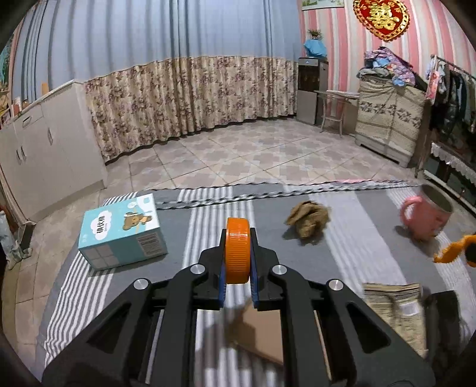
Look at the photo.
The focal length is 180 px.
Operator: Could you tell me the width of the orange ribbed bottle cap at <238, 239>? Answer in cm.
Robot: 1.2 cm, roughly.
